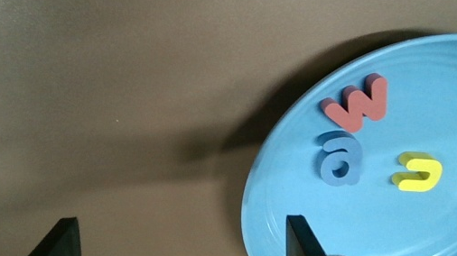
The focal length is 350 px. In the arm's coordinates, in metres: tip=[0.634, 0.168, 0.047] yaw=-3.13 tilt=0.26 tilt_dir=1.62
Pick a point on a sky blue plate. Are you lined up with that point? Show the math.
Sky blue plate: at (434, 233)
Spot straight below the gripper: (187, 163)
Offset right in the picture ≈ 0.164 m
Offset up in the picture ≈ -0.058 m
Picture right, in the arm's axes = (cos(yaw), sin(yaw)) = (cos(-3.13), sin(-3.13)) = (-1.000, -0.012)
Picture up, in the arm's axes = (-sin(yaw), cos(yaw)) = (0.012, -1.000)
Move = offset right * picture right + offset up * picture up = 0.164 * (-1.000, -0.012) + (-0.058) * (0.012, -1.000) = (-0.165, 0.056) m
Goal = tip + move = (0.634, 0.168) + (-0.165, 0.056) = (0.469, 0.224) m
Distance to move = sqrt((-0.165)^2 + 0.056^2) = 0.174 m
Lined up (within 0.02 m)? 0.174 >= 0.02, so no
